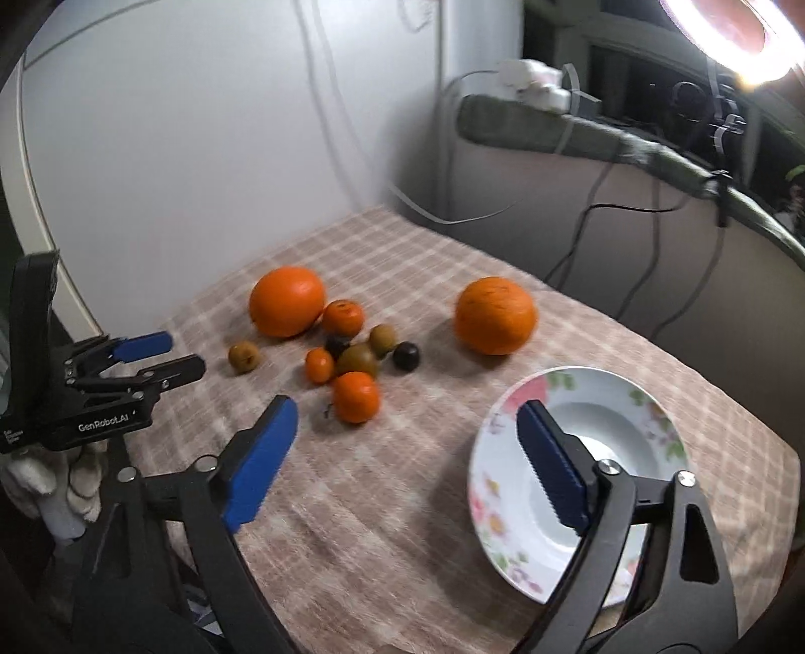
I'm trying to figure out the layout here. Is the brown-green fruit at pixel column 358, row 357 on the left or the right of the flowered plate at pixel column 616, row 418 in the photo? left
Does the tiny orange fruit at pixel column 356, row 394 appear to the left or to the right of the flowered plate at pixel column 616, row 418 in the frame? left
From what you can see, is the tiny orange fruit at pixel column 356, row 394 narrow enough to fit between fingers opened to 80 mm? yes
